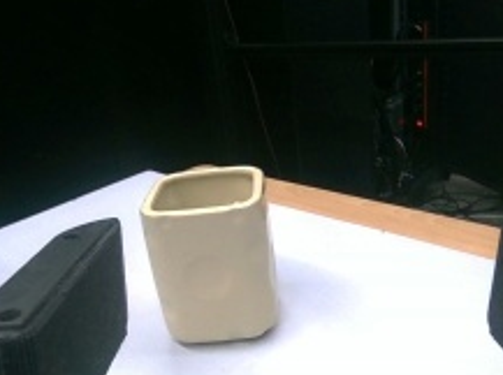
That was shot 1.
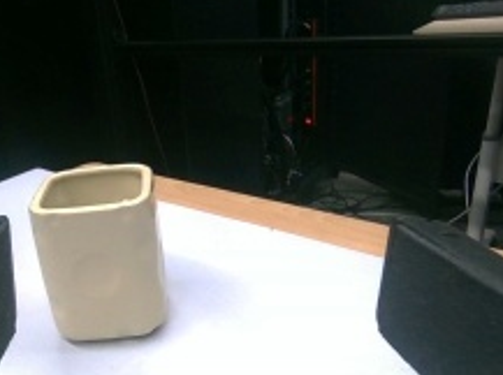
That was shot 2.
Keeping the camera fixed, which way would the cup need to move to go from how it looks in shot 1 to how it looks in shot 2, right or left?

left

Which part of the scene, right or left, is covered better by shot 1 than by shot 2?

left

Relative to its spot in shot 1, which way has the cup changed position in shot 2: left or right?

left

